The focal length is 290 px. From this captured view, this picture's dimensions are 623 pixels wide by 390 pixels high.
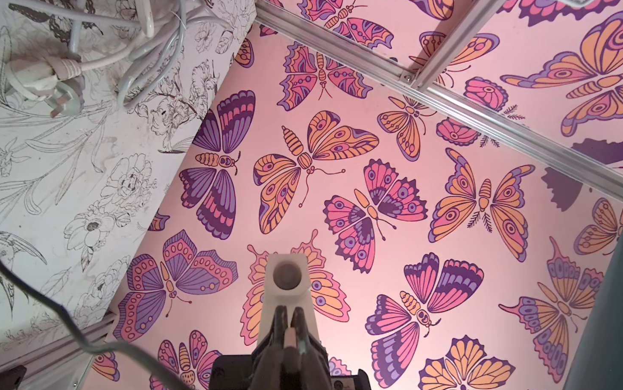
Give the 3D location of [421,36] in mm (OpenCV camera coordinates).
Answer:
(207, -283, 571)

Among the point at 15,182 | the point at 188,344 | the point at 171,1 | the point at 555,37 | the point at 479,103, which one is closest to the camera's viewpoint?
the point at 15,182

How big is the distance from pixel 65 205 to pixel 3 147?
11.6 cm

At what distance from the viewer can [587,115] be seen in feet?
1.852

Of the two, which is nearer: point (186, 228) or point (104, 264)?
point (104, 264)

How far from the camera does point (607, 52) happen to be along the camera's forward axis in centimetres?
45.6

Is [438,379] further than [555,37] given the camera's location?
Yes

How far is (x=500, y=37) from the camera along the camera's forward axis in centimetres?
50.8

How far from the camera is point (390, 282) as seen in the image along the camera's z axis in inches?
25.10

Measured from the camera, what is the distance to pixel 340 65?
69.3cm

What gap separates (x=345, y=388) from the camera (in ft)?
0.580

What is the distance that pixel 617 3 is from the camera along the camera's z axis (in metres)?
0.400

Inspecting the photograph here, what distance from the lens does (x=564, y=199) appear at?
67.7cm

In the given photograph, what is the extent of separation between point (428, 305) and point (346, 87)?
0.493 meters

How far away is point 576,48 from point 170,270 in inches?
32.20

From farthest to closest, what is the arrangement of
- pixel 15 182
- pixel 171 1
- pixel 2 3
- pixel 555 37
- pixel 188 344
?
1. pixel 188 344
2. pixel 555 37
3. pixel 171 1
4. pixel 15 182
5. pixel 2 3

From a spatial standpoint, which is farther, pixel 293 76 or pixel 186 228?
pixel 293 76

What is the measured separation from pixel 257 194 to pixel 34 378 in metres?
0.476

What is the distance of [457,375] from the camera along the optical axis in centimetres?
62.2

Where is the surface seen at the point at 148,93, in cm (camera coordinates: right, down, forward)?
(-24.6, -14.2, 42.0)

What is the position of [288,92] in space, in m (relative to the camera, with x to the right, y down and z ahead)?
(-0.058, -0.224, 0.679)

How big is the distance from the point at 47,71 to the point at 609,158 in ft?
3.027

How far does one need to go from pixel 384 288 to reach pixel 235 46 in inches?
23.26
